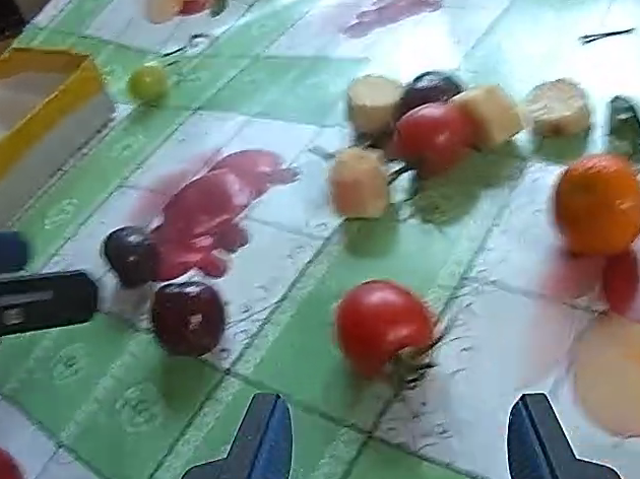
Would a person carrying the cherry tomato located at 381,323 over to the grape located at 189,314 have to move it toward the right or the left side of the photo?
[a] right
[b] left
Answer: b
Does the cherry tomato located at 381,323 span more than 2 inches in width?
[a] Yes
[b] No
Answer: b
